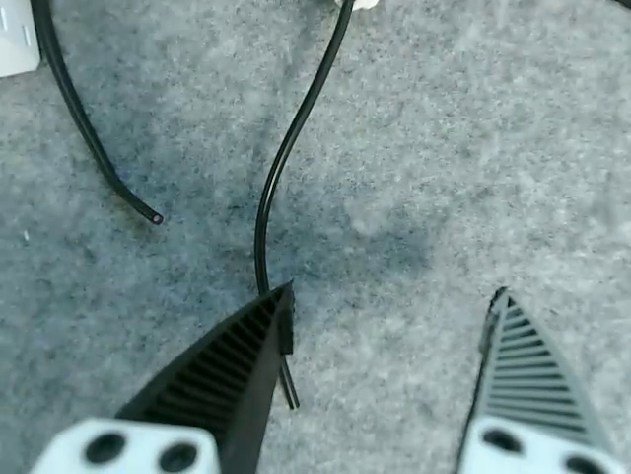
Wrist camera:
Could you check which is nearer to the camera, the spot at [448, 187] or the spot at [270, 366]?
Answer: the spot at [270, 366]
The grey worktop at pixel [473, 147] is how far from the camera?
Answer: 19.4 centimetres
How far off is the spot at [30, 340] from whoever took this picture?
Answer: 22.7 centimetres
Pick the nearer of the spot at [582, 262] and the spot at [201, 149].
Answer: the spot at [582, 262]
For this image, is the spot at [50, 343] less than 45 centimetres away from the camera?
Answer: yes
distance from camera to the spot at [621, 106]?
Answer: 17.5 centimetres
